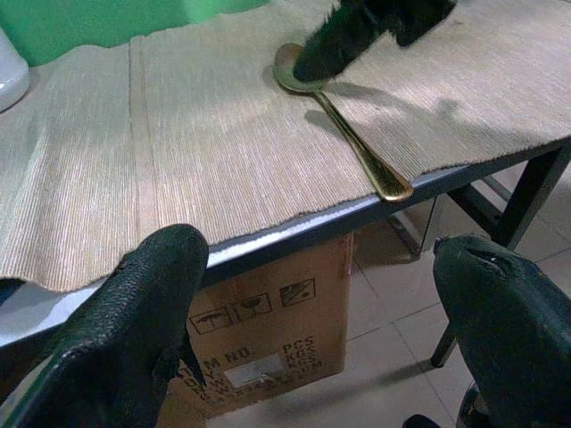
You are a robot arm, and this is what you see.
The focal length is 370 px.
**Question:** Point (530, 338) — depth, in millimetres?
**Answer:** 66 millimetres

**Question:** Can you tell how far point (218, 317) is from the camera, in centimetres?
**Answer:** 47.2 centimetres

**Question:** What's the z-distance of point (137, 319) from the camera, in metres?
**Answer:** 0.064 metres

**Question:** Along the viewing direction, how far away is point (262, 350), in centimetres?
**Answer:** 60.3 centimetres

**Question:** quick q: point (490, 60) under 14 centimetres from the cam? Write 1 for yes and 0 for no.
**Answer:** 0

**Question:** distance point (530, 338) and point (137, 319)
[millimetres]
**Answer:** 71 millimetres

